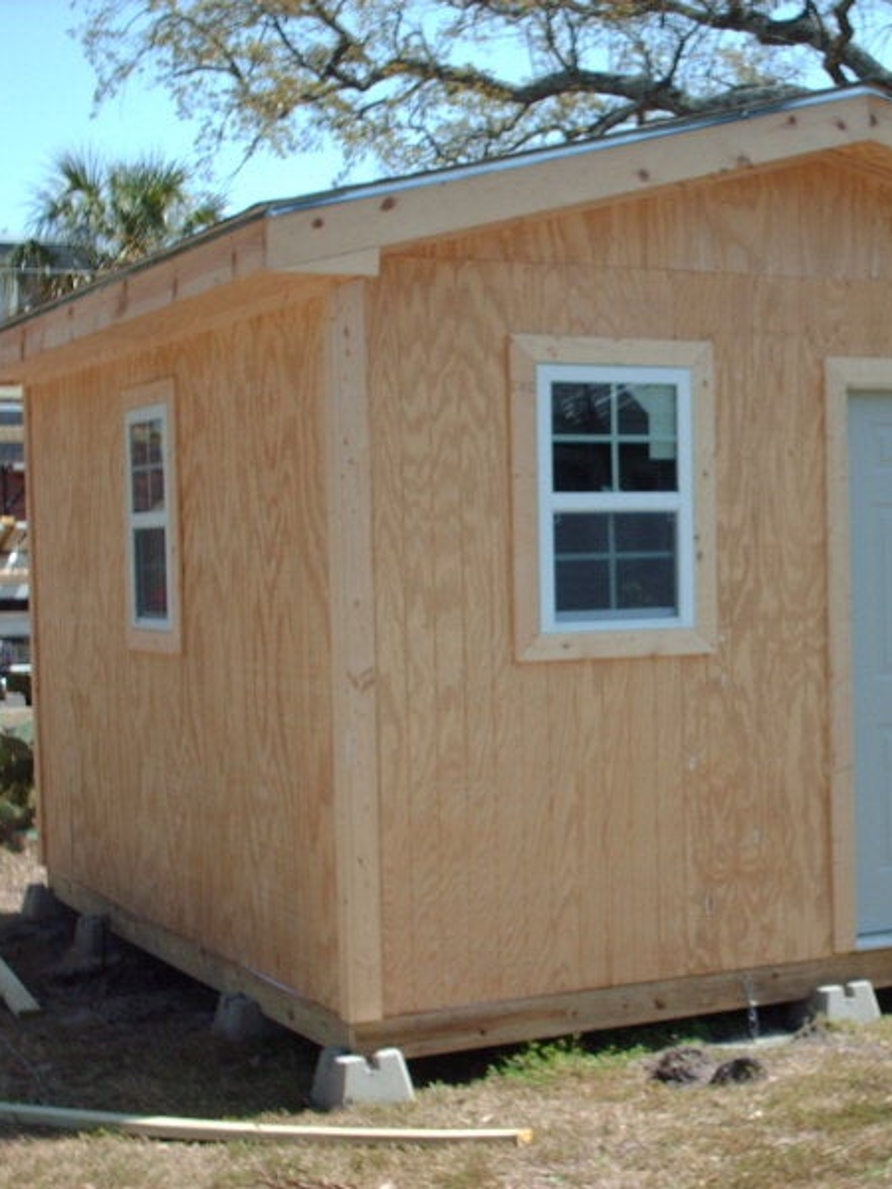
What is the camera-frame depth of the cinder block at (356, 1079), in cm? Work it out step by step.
Opposite edges: (312, 1085), (413, 1081)
Real size across the line of sight ≈ 34.1 cm
Size in the image = √((413 - 312)² + (1085 - 1081)²) = 101 px
Focal length ≈ 1920 px
Distance = focal length × real size / size in the image = 1920 × 34.1 / 101 = 648.2 cm
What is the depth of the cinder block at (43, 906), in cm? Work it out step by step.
Opposite edges: (20, 912), (71, 912)
Real size across the line of sight ≈ 27.3 cm
Size in the image = 71 - 20 = 51 px
Distance = focal length × real size / size in the image = 1920 × 27.3 / 51 = 1027.8 cm
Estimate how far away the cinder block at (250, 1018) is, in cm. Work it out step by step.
Opposite edges: (212, 1028), (281, 1028)
Real size across the line of sight ≈ 26.9 cm
Size in the image = 281 - 212 = 69 px
Distance = focal length × real size / size in the image = 1920 × 26.9 / 69 = 748.5 cm
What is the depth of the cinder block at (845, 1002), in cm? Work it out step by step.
Opposite edges: (808, 1008), (878, 1001)
Real size across the line of sight ≈ 26.9 cm
Size in the image = √((878 - 808)² + (1008 - 1001)²) = 70 px
Distance = focal length × real size / size in the image = 1920 × 26.9 / 70 = 737.8 cm
